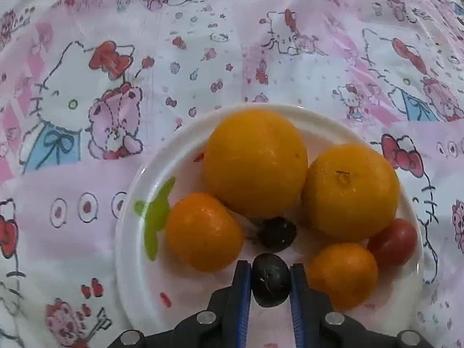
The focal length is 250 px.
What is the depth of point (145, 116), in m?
0.150
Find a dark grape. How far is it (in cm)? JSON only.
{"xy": [270, 281], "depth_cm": 11.1}
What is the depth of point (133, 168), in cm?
14.2
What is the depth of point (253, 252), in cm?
15.7
